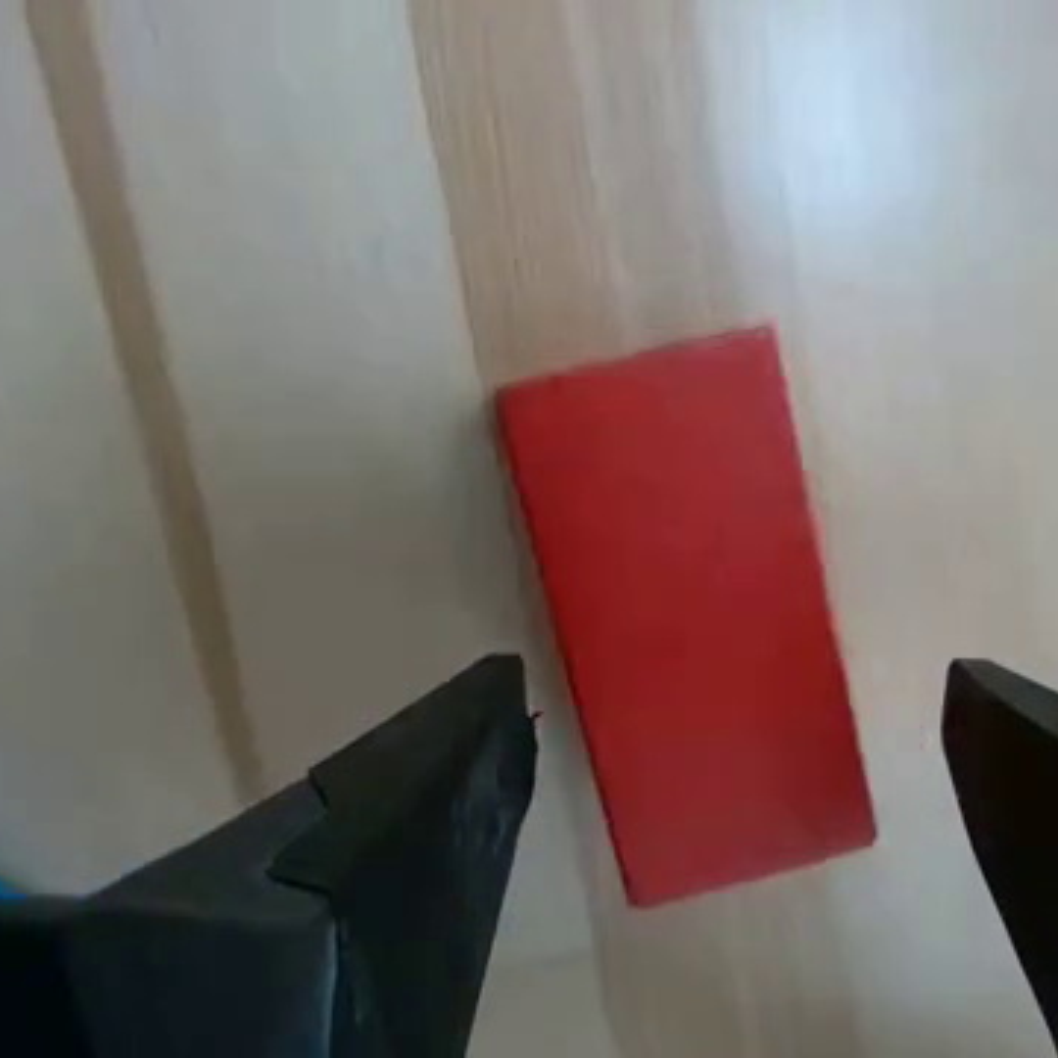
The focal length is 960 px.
Estimate the red block's real width, not how big it looks in the image.
(A) 0.8cm
(B) 2.8cm
(C) 0.4cm
(D) 1.5cm
B
The red block, length end to end?
(A) 8.3cm
(B) 2.8cm
(C) 4.0cm
(D) 5.8cm
D
